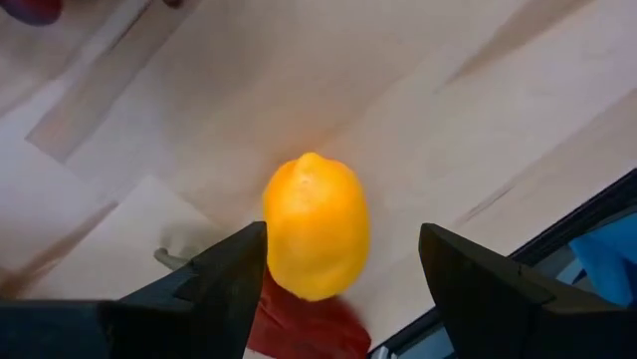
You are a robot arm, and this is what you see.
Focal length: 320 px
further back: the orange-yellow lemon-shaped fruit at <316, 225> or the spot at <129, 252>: the spot at <129, 252>
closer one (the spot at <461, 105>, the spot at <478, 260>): the spot at <478, 260>
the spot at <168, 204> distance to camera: 0.15 metres
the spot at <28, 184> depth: 0.14 metres
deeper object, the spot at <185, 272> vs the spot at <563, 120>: the spot at <563, 120>
